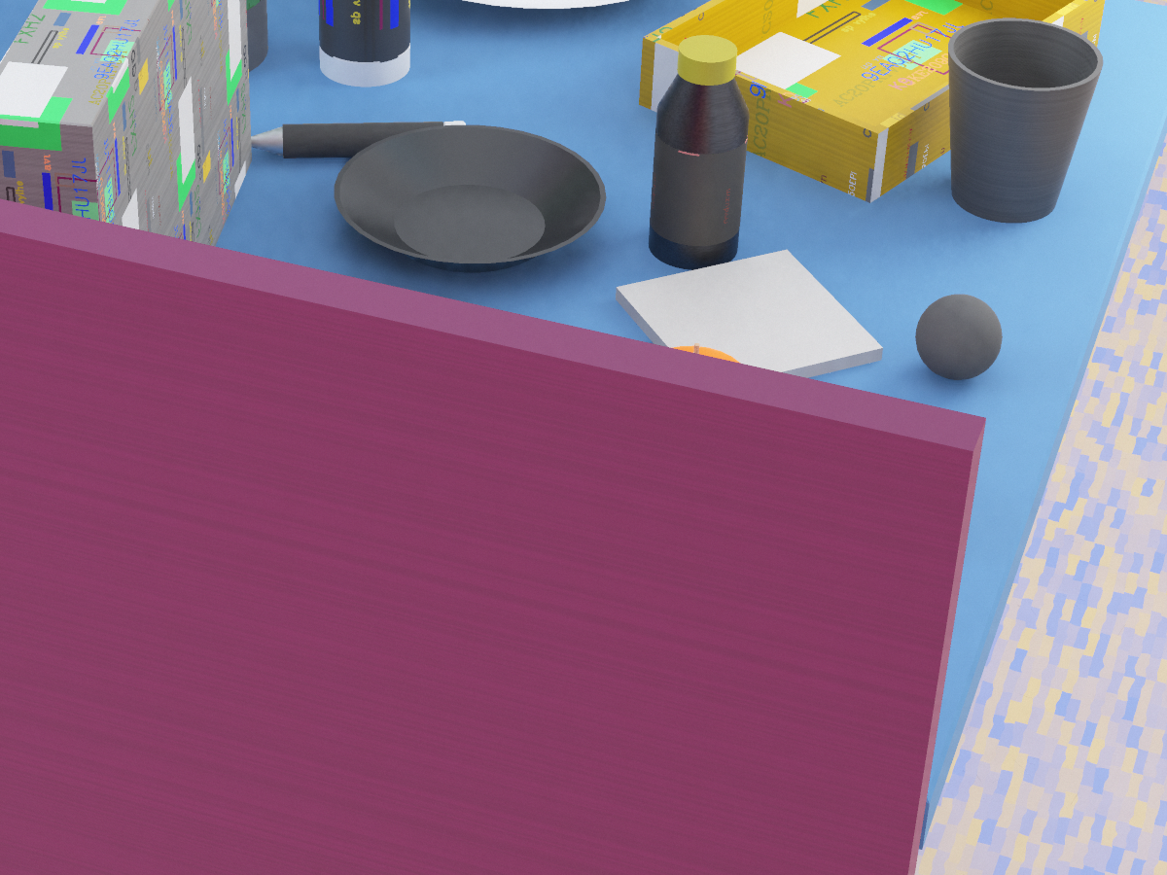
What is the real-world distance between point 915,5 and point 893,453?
0.862 metres

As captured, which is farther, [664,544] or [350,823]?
[350,823]

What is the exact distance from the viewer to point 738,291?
1.396 m

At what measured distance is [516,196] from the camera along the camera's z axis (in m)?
1.471

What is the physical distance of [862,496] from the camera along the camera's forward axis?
88.5cm

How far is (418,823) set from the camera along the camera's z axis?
103.9 centimetres

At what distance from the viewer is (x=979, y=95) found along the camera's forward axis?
4.695 feet

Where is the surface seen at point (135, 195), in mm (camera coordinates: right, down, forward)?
(-205, -111, 1238)

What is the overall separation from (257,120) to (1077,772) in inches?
34.69

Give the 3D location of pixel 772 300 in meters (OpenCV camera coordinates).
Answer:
(0.097, -0.070, 1.390)

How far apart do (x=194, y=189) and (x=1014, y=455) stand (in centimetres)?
42.9

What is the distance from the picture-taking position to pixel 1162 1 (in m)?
3.139

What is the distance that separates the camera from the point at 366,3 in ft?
5.059

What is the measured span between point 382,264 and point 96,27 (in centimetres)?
24.6

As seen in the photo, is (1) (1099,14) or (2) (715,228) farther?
(1) (1099,14)

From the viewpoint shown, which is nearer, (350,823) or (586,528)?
(586,528)

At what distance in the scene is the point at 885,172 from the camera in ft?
4.884
